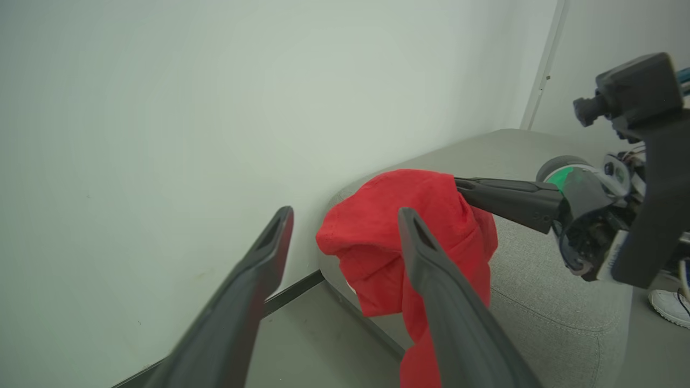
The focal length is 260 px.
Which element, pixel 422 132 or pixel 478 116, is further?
pixel 478 116

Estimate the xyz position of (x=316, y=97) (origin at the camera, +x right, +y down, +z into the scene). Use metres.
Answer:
(-0.059, -0.218, 0.524)

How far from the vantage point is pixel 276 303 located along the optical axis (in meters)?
0.68

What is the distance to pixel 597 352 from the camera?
0.31m

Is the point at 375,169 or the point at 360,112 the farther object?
the point at 375,169

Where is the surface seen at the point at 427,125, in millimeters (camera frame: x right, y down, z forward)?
(258, -253, 820)

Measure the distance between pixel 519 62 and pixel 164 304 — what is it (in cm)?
150.2

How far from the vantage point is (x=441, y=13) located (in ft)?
2.15

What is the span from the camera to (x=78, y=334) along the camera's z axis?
39.3 cm

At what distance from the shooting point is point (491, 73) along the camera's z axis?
0.97 m

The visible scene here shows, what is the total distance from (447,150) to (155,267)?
0.82 meters

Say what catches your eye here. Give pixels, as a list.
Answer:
- clothing (366,243)
- white shoe (668,307)

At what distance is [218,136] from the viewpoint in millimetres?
429

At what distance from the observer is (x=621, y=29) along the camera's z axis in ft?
2.70

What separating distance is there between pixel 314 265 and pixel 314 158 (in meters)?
0.31

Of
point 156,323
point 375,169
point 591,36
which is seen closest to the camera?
point 156,323

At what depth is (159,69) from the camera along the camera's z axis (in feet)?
1.13

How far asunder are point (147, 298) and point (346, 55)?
59.7 centimetres
